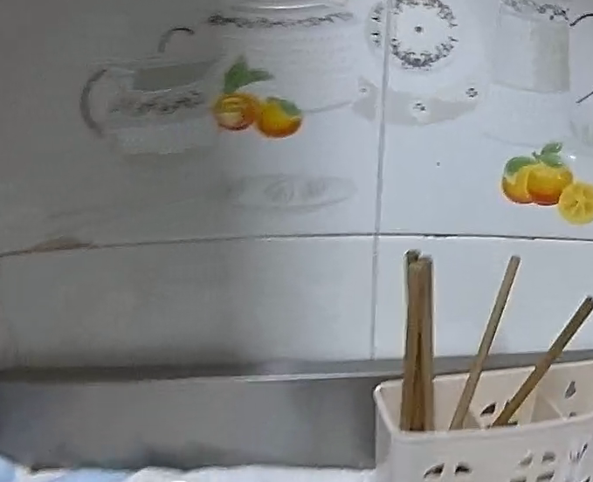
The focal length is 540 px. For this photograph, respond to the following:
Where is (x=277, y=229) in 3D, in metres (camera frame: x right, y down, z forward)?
(-0.015, -0.009, 0.423)

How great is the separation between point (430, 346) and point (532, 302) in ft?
0.70

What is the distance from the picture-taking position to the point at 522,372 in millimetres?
360

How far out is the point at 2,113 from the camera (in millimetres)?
394

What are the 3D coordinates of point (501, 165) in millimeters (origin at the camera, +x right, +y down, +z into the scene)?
(162, -65, 410)

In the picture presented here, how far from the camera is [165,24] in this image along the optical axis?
38.2cm

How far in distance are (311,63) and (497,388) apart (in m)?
0.28

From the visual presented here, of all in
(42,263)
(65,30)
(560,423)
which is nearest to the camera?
(560,423)

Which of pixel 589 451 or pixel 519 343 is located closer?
pixel 589 451

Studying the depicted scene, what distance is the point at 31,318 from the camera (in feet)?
1.44

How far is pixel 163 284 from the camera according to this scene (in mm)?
434

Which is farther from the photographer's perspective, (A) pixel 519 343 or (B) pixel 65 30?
(A) pixel 519 343

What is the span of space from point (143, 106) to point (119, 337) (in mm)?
192

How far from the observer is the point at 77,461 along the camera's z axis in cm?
44.2

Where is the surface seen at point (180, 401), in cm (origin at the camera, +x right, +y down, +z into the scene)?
(-10.0, 12.8, 42.8)

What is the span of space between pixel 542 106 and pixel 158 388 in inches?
15.26

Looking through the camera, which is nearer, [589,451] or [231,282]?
[589,451]

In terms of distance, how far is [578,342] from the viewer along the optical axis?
450 millimetres

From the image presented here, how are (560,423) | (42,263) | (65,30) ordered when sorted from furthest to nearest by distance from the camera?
1. (42,263)
2. (65,30)
3. (560,423)

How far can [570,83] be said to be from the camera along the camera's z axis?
1.281 feet

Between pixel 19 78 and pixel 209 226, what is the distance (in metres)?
0.21

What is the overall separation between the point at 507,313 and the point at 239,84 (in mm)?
295

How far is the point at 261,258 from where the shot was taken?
16.90 inches
